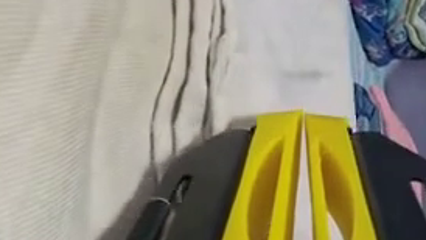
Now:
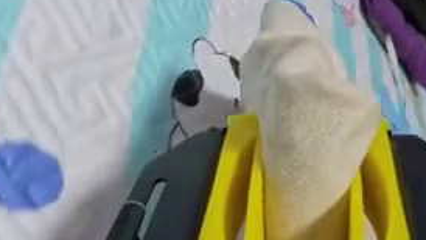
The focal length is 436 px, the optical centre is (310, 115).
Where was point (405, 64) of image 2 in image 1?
out of view
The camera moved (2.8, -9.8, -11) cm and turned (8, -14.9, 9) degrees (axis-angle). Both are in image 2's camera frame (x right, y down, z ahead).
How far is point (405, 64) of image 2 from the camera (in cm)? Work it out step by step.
Match in image 1: out of view, so can't triangulate
Depth ≈ 103.3 cm
